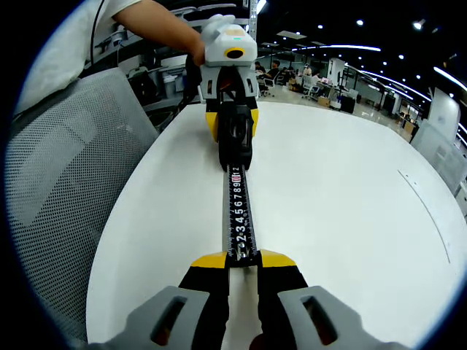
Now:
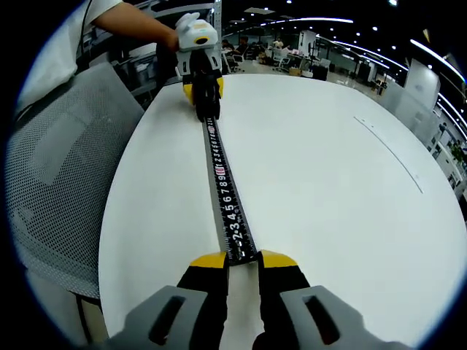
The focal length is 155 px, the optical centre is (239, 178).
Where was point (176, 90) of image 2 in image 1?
[198, 116]
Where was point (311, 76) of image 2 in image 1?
[339, 107]
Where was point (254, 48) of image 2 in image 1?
[285, 73]
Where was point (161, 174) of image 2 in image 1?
[160, 252]
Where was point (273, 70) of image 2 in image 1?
[302, 98]
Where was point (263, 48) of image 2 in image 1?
[294, 74]
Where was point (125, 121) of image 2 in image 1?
[131, 146]
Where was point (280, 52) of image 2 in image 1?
[310, 80]
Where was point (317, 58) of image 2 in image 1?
[345, 88]
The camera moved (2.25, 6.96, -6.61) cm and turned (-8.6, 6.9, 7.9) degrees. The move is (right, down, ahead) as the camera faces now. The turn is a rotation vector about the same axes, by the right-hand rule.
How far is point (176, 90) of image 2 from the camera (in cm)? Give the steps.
Same point in image 1: (198, 116)
Lens distortion: too large to triangulate
Estimated depth ≈ 44.2 cm
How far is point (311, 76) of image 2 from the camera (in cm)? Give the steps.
Same point in image 1: (339, 107)
Lens distortion: too large to triangulate
Estimated depth ≈ 332.6 cm
